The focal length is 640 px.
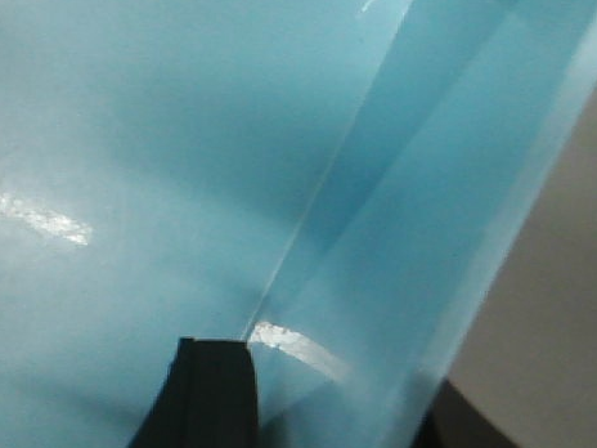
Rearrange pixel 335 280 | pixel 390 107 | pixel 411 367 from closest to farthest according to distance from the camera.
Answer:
pixel 411 367 < pixel 335 280 < pixel 390 107

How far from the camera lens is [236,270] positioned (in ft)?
0.573

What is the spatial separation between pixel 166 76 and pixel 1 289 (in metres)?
0.071

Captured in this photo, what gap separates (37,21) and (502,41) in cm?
11.2

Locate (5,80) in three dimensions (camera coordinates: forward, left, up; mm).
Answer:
(158, 72, 35)

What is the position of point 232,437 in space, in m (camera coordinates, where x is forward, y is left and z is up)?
(0.084, 0.009, -0.028)

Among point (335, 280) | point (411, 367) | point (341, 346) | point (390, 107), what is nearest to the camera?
point (411, 367)

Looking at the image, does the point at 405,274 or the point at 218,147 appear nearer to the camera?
the point at 405,274

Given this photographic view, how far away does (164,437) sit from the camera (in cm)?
8.4

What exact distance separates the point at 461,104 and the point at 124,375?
11.6 cm

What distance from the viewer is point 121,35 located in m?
0.163

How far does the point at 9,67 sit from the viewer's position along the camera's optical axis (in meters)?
0.158

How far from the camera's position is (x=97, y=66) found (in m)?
0.163

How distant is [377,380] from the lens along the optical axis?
0.084 m

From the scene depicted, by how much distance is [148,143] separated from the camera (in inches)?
6.67

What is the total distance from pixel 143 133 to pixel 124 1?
0.109 ft

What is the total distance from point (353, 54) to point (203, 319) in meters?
0.088

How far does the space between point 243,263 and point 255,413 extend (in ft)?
0.284

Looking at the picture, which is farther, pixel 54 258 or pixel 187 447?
pixel 54 258

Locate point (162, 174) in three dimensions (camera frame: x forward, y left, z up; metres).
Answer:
(0.174, 0.037, 0.014)

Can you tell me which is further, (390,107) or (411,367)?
(390,107)

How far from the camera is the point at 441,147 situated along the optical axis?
111mm

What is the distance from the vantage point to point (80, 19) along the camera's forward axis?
16.0cm
